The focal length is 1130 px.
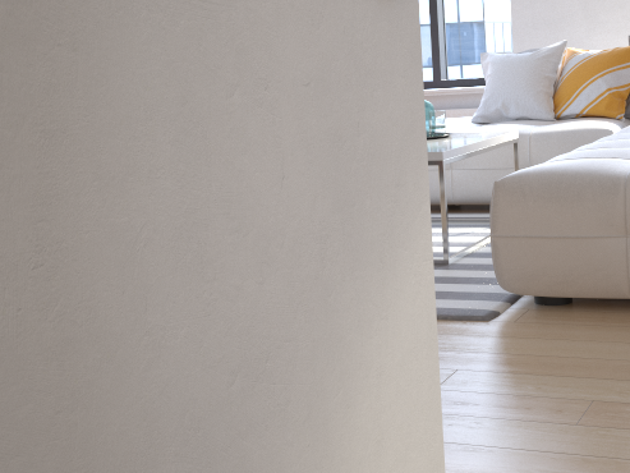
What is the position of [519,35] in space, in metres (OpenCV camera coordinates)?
(1.34, -1.32, 7.41)

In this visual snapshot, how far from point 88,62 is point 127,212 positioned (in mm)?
145

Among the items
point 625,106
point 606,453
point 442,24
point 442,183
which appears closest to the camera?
point 606,453

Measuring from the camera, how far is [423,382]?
1.76 meters

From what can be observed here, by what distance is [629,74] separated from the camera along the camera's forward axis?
19.8 ft

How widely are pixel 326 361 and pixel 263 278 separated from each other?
202mm

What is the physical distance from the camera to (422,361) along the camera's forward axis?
1.75 meters

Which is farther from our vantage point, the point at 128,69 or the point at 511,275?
the point at 511,275

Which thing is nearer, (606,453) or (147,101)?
(147,101)

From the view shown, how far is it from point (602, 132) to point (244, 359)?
14.9 feet

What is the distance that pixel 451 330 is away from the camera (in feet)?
11.0

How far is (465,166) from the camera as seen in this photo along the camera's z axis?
19.0ft

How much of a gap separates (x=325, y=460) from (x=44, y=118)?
67 centimetres

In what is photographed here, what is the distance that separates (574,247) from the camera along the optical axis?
11.3 ft

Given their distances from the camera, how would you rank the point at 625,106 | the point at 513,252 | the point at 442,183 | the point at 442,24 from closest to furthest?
the point at 513,252
the point at 442,183
the point at 625,106
the point at 442,24

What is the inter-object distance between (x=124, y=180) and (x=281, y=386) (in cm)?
39

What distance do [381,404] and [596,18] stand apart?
19.9ft

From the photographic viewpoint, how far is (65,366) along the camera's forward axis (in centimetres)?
96

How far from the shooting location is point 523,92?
20.4 feet

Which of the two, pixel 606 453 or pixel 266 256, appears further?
pixel 606 453

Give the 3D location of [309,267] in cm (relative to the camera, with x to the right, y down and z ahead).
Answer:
(-1, 4, 139)

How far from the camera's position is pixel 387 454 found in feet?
5.33

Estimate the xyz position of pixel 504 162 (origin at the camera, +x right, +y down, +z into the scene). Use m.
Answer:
(0.95, -0.37, 5.70)
